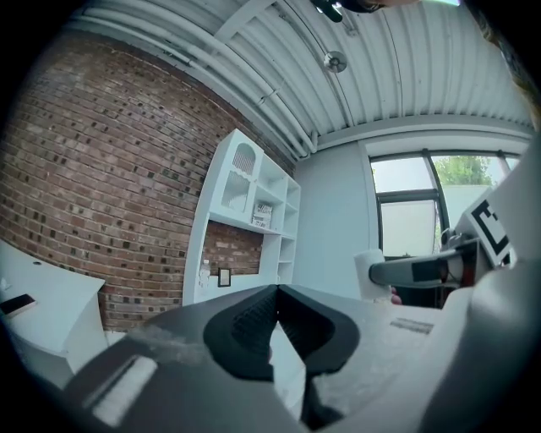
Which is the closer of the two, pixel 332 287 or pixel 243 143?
pixel 243 143

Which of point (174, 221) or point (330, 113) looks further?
point (330, 113)

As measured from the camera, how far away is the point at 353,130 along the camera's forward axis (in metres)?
1.458

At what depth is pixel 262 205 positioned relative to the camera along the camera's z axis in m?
1.236

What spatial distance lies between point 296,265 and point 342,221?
2.641 feet

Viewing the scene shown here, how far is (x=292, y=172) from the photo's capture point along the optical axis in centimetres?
206.4

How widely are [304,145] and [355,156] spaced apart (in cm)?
76.7

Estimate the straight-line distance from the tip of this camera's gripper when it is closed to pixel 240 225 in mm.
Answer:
918

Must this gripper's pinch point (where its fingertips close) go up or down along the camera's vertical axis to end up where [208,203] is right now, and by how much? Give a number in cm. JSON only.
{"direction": "up", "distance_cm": 14.1}

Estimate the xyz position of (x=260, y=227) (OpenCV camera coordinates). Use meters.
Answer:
(-0.102, 0.074, 0.977)

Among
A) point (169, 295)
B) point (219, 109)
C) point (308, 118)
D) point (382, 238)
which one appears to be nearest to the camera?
point (169, 295)

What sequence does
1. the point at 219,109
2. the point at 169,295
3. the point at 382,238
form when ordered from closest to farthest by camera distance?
the point at 169,295 < the point at 219,109 < the point at 382,238

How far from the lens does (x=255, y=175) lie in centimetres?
92.9

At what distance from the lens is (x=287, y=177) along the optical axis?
133.6 cm

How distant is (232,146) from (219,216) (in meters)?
0.483

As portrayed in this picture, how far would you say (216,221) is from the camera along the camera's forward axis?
3.288 ft

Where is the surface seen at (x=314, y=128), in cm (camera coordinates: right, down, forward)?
(65.0, -142.8, 173.1)

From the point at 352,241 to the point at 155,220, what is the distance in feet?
5.796

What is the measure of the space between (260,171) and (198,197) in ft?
2.215

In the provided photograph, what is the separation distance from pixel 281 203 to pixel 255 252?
585mm

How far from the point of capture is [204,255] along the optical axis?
35.53 inches

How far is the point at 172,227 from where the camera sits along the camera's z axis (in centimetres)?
73.3

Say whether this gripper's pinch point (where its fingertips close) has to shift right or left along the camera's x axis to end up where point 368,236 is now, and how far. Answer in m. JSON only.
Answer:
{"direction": "right", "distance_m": 1.004}

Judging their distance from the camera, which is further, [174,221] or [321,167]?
[321,167]

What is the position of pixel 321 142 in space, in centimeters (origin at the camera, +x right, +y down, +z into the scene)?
(75.4, -120.4, 177.1)

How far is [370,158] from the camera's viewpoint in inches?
63.77

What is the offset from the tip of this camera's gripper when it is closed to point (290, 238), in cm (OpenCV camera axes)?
(16.4, 16.3, 120.4)
